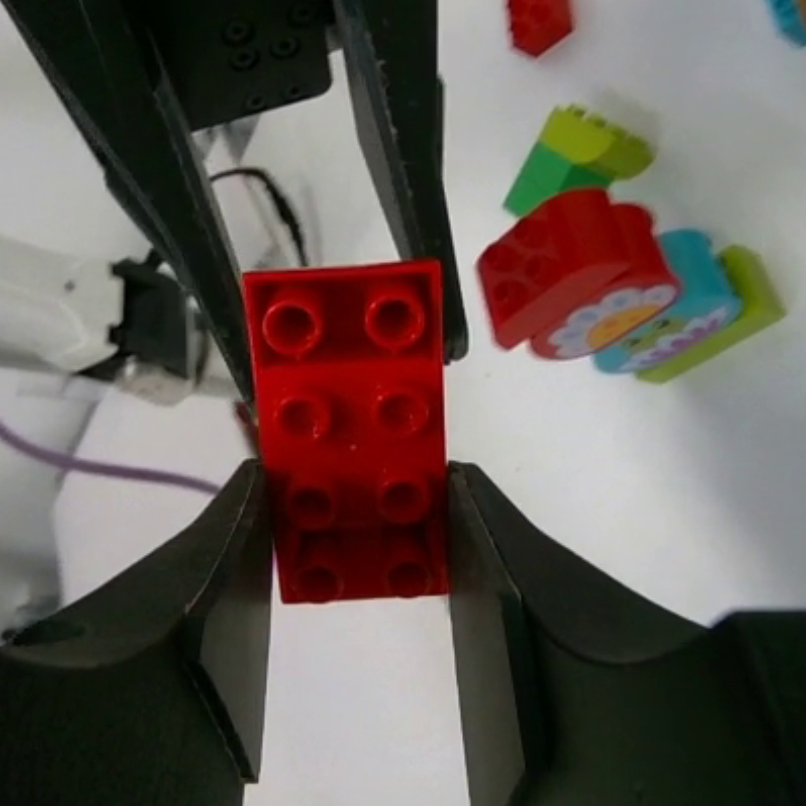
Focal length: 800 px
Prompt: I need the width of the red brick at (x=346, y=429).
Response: I'd say 3.1 centimetres.

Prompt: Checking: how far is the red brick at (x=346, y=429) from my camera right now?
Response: I'd say 13.2 centimetres.

